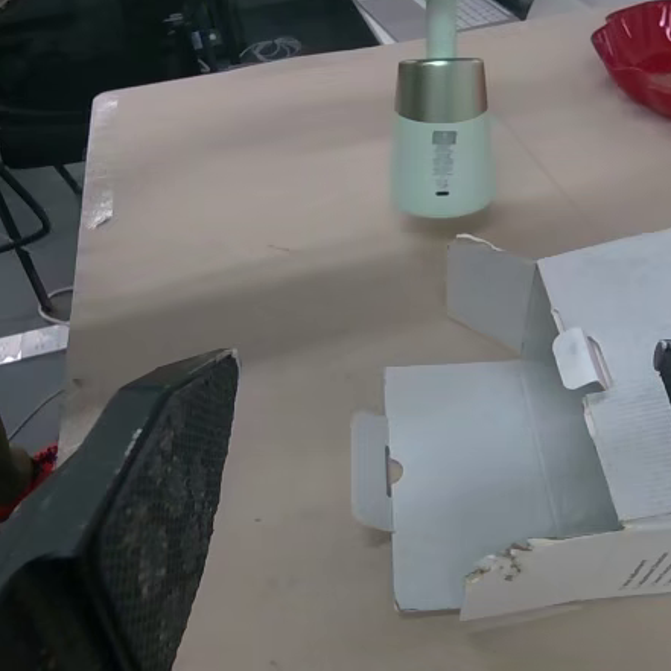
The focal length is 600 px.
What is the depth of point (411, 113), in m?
0.39
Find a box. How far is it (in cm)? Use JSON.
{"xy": [542, 495], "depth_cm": 30.8}
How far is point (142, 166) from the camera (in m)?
0.54
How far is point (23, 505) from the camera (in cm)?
6.0
